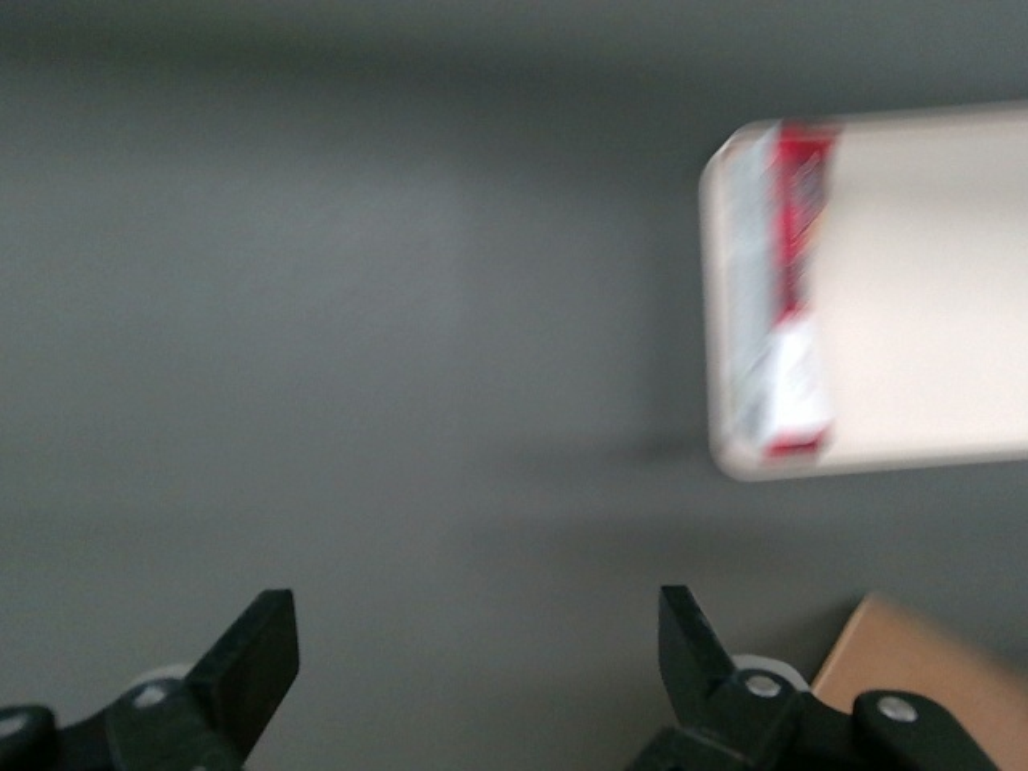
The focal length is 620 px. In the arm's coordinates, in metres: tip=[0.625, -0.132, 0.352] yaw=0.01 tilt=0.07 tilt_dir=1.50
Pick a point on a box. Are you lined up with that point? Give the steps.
Box: pixel (778, 289)
Going straight down, the gripper lands at: (499, 417)
Error right in the image ≈ 0.193 m
Error up in the image ≈ 0.096 m
Image right, in the arm's axes = (cos(yaw), sin(yaw)) = (cos(0.01), sin(0.01)) = (1.000, 0.010)
Image up, in the arm's axes = (-sin(yaw), cos(yaw)) = (-0.010, 1.000)
Move = error right * image right + error up * image up = 0.193 * (1.000, 0.010) + 0.096 * (-0.010, 1.000) = (0.192, 0.098) m
New position = tip + move = (0.625, -0.132) + (0.192, 0.098) = (0.817, -0.034) m
Length of the move = sqrt(0.192^2 + 0.098^2) = 0.216 m
Lined up (within 0.02 m)? 0.216 >= 0.02, so no
